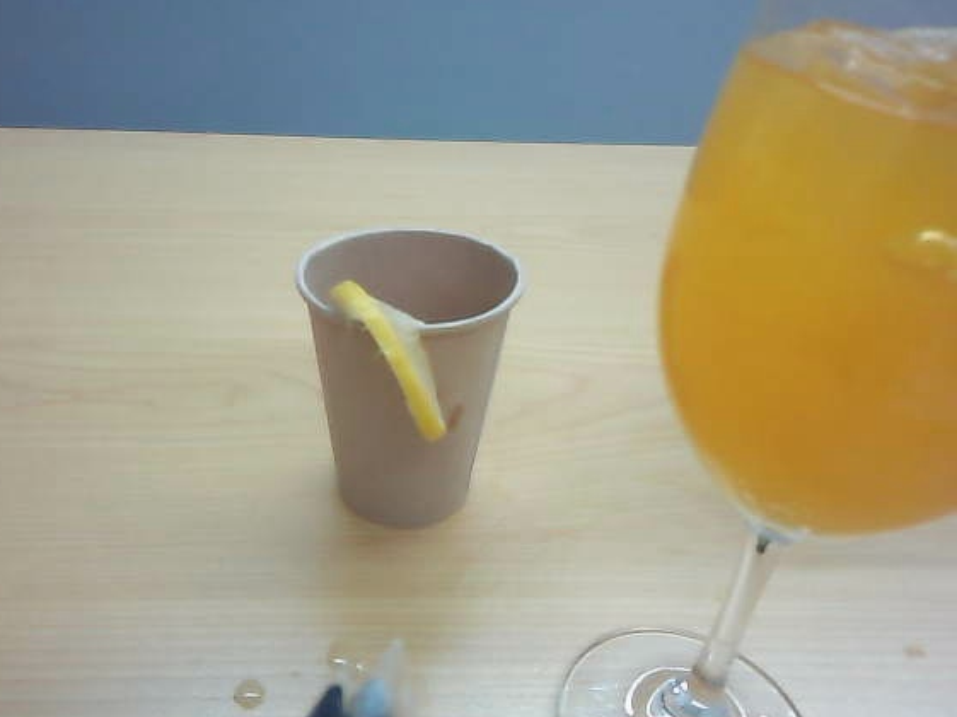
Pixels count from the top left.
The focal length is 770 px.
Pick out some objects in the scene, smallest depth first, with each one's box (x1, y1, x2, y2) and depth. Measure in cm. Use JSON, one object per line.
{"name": "yellow lemon slice", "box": [329, 280, 447, 442], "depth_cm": 21.3}
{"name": "paper cup", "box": [297, 230, 524, 528], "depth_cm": 29.0}

